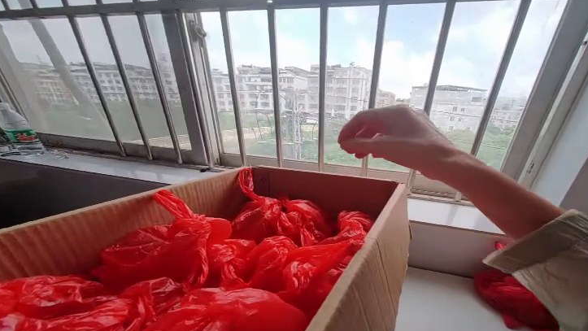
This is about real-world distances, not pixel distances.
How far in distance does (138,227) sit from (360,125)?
348mm

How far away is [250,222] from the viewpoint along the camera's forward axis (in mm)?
444

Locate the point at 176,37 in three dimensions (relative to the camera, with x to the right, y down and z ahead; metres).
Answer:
(-0.293, -0.444, 0.877)

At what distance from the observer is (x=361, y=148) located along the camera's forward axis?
0.769 ft

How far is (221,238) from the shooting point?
0.359m

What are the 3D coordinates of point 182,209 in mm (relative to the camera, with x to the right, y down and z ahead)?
(-142, 80, 380)

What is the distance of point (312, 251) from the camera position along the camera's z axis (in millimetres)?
291

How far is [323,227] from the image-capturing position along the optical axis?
44.1cm

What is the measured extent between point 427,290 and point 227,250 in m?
0.481

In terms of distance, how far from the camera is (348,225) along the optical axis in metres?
0.375

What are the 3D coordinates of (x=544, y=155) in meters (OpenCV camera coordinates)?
(0.533, -0.038, 0.450)

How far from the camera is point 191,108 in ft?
3.059

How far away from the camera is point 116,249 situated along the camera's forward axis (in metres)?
0.348

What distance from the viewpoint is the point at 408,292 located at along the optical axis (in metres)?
0.503
